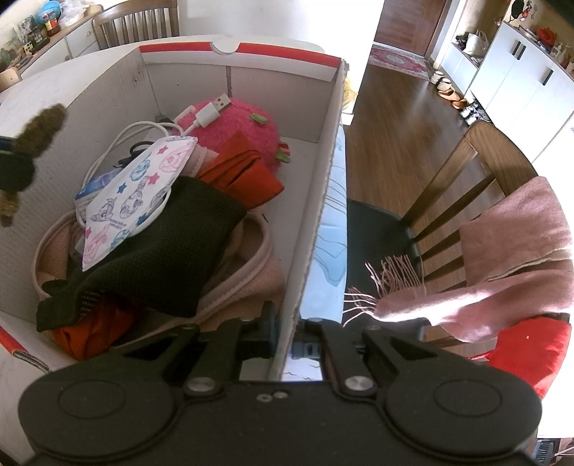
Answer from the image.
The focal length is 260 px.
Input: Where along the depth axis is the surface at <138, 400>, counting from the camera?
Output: About 4.7cm
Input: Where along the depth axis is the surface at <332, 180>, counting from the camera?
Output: About 26.1cm
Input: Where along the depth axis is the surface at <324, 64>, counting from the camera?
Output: About 20.2cm
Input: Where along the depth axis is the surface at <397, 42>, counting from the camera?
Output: About 197.2cm
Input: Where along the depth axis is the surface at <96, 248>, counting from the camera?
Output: About 14.6cm
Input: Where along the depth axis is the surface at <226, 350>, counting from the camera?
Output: About 7.3cm
